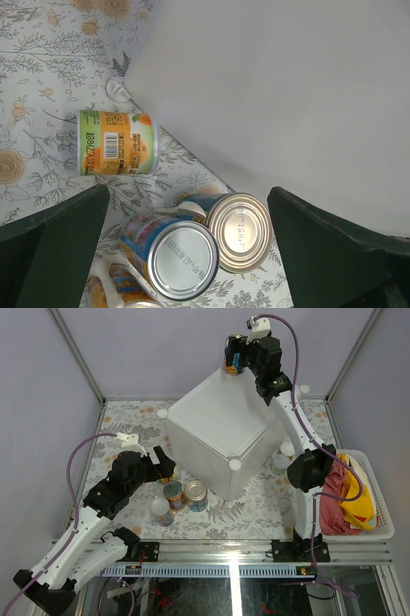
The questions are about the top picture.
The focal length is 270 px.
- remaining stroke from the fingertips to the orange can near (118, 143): 10.9 cm.
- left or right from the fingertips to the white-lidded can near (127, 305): Left.
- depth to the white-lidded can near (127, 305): 19.8 cm.
